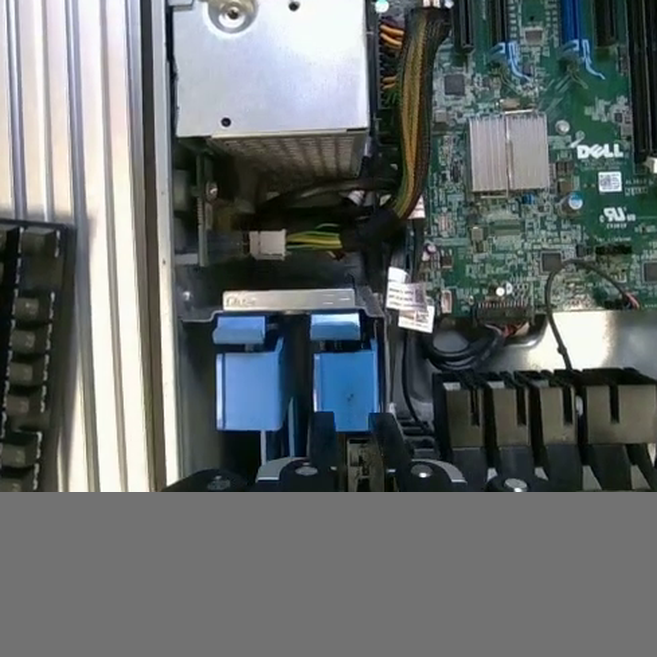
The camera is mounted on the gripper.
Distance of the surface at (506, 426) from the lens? 23.6 centimeters
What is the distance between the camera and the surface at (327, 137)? 17.5 centimeters
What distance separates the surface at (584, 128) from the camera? 30.5 centimeters
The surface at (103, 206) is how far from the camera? 33.8 centimeters
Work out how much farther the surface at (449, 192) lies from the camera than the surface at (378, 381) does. 13.1 centimeters
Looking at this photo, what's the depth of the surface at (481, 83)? 30.6 centimeters
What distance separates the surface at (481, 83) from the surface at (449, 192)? 6.6 centimeters
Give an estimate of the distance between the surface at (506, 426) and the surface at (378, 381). 9.2 centimeters
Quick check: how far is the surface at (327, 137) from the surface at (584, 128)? 19.9 centimeters
